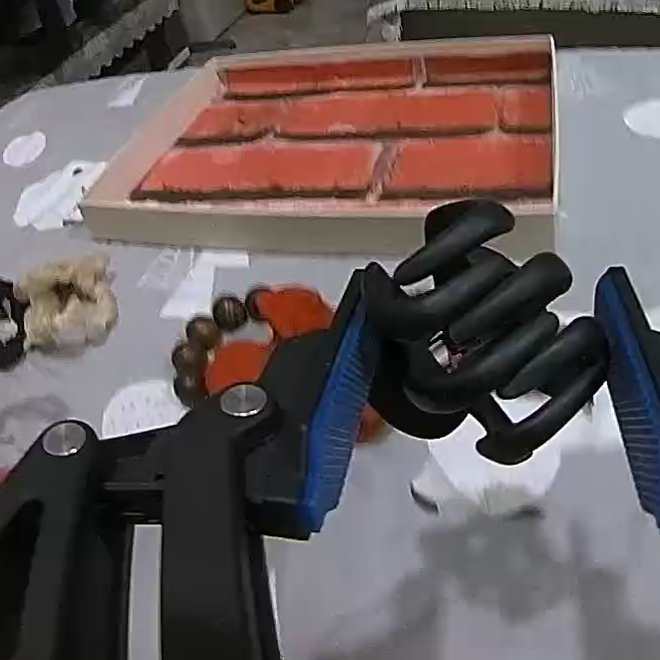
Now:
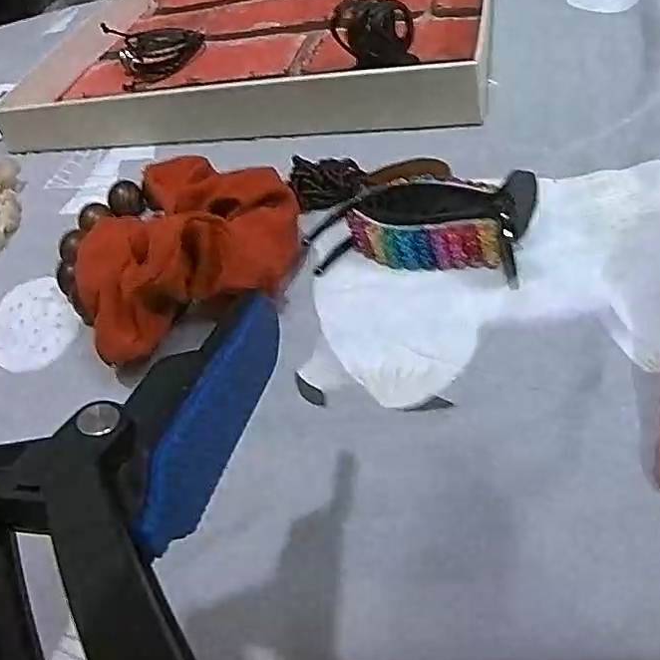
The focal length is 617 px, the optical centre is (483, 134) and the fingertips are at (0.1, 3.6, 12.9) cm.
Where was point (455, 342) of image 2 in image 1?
[541, 463]
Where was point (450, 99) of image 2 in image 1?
[527, 234]
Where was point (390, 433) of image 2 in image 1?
[492, 536]
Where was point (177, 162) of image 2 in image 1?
[288, 292]
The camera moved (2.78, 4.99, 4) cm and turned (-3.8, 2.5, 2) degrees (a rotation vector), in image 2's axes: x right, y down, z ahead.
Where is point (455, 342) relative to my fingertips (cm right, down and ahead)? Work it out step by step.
Match in image 1: (541, 463)
Lens distortion: too large to triangulate
Depth: about 19.6 cm
Right of the camera: about -0.9 cm
Down from the camera: about 6.9 cm
Offset = (right, down, depth) - fingertips = (-0.9, 6.9, 19.6) - (0.1, 3.6, 12.9) = (-1.0, 3.3, 6.7) cm
Between the fingers? no
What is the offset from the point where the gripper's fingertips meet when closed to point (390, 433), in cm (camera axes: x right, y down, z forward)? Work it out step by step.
Match in image 1: (492, 536)
Lens distortion: too large to triangulate
Depth: about 16.8 cm
Right of the camera: about -2.8 cm
Down from the camera: about 8.9 cm
Offset = (right, down, depth) - fingertips = (-2.8, 8.9, 16.8) - (0.1, 3.6, 12.9) = (-2.9, 5.3, 3.9) cm
Between the fingers? no
